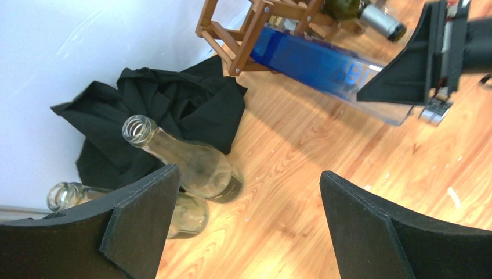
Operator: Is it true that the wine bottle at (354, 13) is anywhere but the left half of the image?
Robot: yes
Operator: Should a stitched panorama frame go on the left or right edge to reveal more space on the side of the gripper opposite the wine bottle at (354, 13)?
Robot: left
